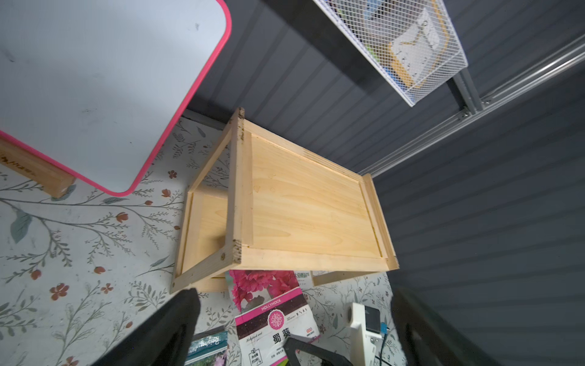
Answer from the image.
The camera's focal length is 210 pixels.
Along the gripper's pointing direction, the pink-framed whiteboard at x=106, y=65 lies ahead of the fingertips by 0.202 meters.
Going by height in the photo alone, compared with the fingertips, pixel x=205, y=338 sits lower.
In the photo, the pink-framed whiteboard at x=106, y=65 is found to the left of the gripper.
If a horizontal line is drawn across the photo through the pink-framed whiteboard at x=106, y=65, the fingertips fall below it.
